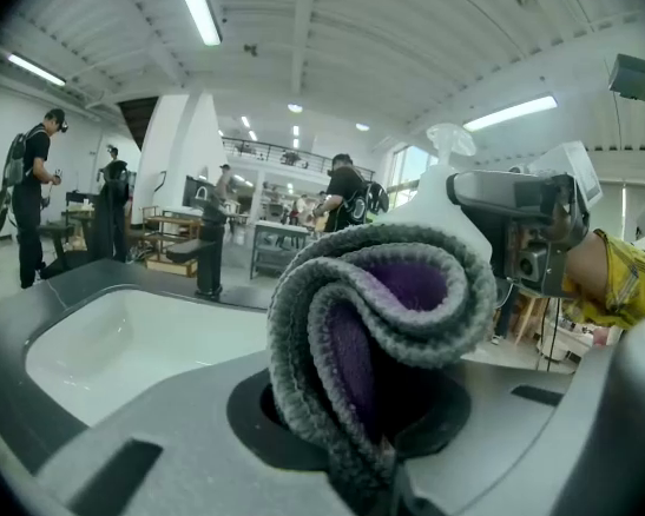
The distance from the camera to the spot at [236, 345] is 0.269 m.
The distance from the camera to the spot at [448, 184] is 0.110 m.
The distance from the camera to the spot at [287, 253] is 2.647 m.
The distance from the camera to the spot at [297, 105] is 2.159 m.
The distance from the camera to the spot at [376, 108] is 2.269 m.
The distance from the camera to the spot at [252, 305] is 0.395 m.
